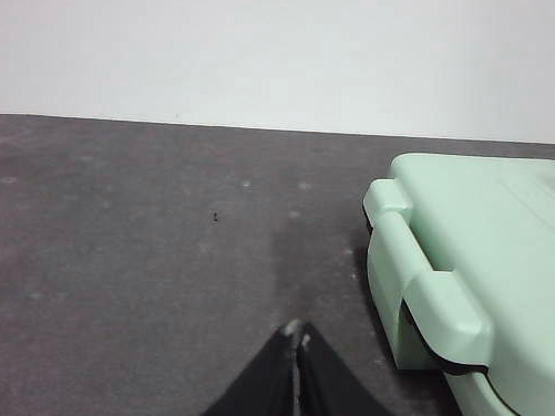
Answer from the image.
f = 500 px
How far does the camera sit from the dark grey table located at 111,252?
around 407 mm
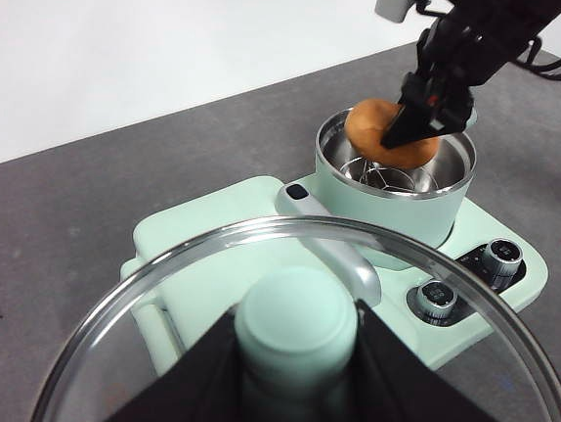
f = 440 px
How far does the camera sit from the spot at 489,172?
around 629 mm
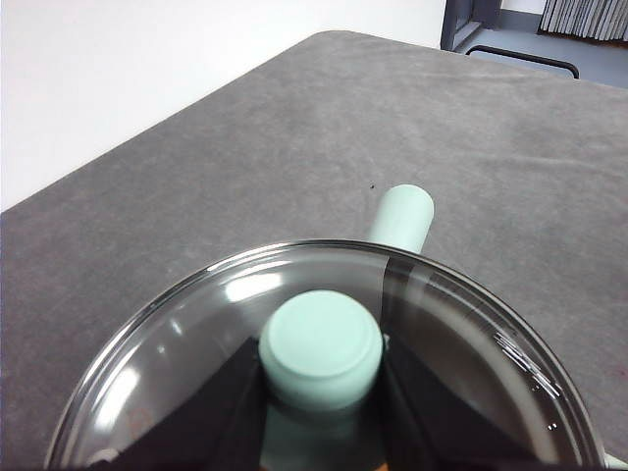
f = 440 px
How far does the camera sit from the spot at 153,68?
around 519 mm
